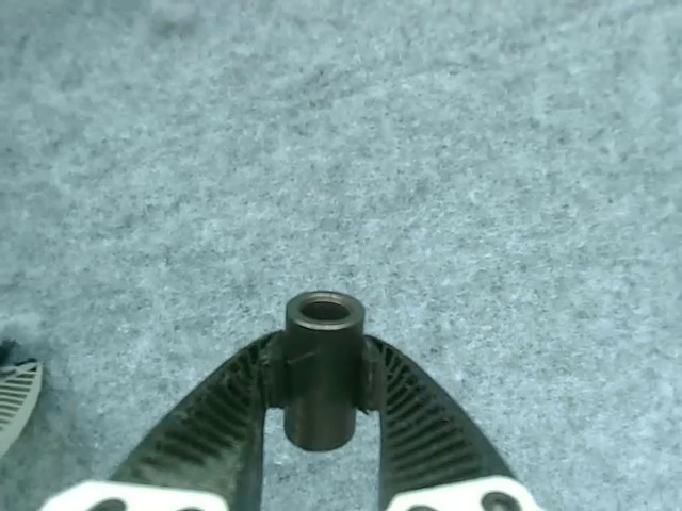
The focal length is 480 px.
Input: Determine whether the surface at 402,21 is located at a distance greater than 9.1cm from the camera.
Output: yes
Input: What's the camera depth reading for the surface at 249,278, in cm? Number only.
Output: 16.6
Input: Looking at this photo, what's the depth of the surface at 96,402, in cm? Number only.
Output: 16.6
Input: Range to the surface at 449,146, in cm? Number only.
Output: 16.7
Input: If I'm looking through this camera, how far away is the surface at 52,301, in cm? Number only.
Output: 16.6
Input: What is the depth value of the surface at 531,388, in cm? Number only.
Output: 16.6
